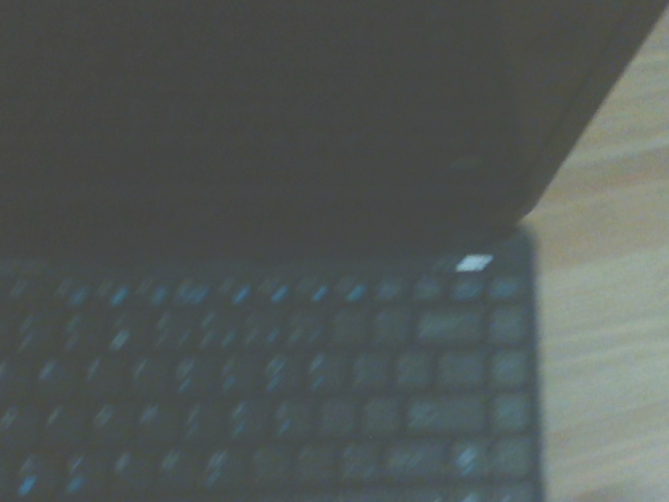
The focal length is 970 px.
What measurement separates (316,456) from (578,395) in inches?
4.69

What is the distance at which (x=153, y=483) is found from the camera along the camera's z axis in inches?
14.95

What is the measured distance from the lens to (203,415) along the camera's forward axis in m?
0.39

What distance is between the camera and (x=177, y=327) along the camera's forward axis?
15.84 inches

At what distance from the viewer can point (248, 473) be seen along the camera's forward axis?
38.6cm

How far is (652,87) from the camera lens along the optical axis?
486mm

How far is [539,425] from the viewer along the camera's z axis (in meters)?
0.41

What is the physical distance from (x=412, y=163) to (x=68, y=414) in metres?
0.18

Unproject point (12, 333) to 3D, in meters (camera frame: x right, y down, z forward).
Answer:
(-0.131, 0.034, 0.392)

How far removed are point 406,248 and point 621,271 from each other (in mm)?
101

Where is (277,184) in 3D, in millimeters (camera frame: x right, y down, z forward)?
(-25, -30, 433)

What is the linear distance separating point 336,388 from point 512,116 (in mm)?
133

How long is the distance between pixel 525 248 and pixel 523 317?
0.03m

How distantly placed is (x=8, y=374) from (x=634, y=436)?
26.3 cm

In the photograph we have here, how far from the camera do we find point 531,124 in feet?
1.33

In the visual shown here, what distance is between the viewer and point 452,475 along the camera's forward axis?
15.67 inches

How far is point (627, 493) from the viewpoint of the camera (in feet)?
1.35

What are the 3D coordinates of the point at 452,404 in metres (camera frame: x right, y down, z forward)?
(0.049, 0.065, 0.408)
